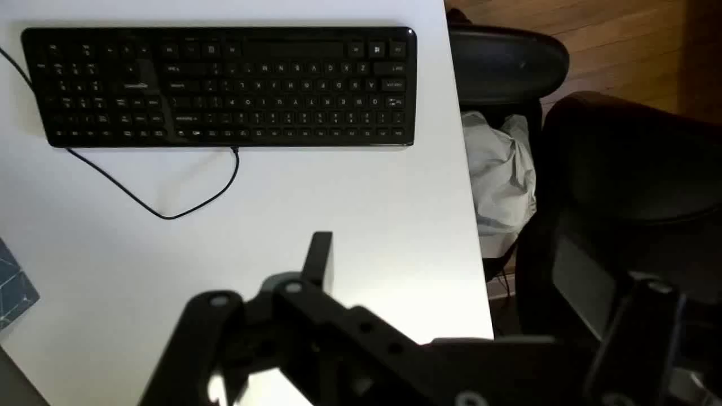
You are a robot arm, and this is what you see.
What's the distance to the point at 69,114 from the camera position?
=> It's roughly 49.5 cm from the lens.
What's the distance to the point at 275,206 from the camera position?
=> It's roughly 57.2 cm from the lens.
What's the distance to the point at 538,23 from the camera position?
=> It's roughly 116.1 cm from the lens.
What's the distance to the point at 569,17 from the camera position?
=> It's roughly 115.5 cm from the lens.
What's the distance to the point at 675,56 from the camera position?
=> It's roughly 119.7 cm from the lens.
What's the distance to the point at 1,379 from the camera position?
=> It's roughly 64.8 cm from the lens.
